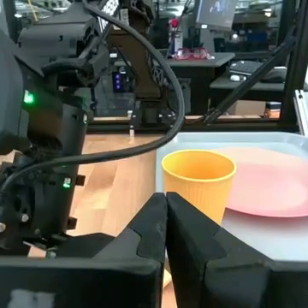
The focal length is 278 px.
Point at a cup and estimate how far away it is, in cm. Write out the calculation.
Position in the image: (197, 181)
Edge pixels: (164, 171), (228, 191)
Size in pixels = √((228 - 164)² + (191 - 171)²) = 67 px
Physical size ≈ 6.8 cm
Depth = focal length × physical size / size in pixels = 278 × 6.8 / 67 = 28.2 cm
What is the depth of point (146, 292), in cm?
3.6
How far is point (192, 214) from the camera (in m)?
0.083
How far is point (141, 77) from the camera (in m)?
0.645
